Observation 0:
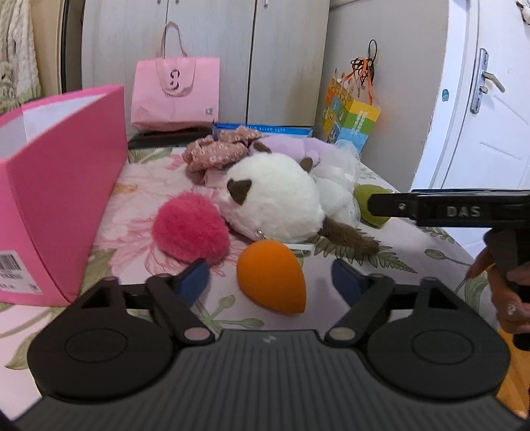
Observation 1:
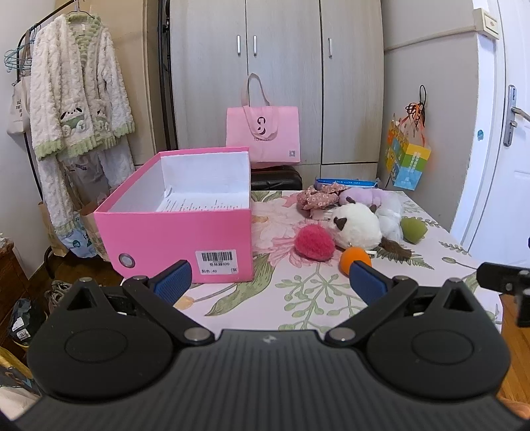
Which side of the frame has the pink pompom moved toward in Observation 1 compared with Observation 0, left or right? Right.
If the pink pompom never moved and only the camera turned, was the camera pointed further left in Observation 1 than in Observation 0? Yes.
